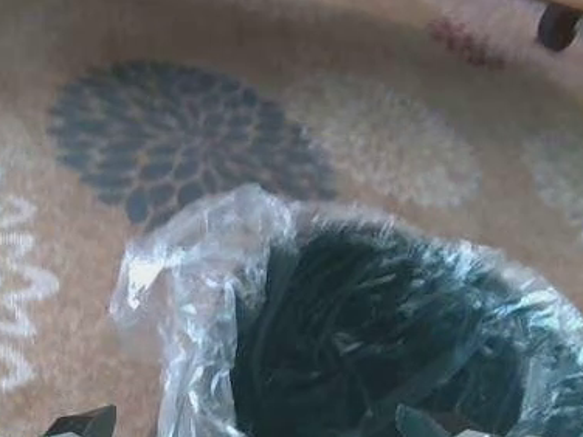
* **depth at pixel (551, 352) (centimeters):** 33
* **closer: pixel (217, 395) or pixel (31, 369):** pixel (217, 395)
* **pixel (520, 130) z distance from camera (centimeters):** 119
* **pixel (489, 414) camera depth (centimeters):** 35
